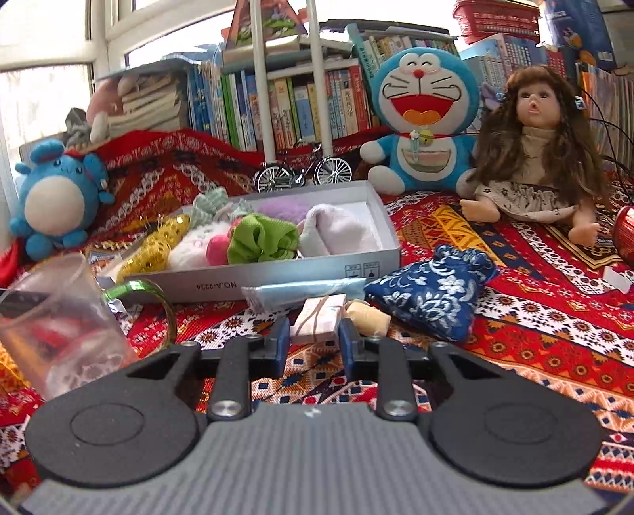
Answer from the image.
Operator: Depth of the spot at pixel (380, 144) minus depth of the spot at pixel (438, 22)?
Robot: -74 mm
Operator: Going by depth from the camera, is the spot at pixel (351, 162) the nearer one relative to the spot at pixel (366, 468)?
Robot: nope
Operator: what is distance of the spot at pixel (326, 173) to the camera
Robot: 524 mm
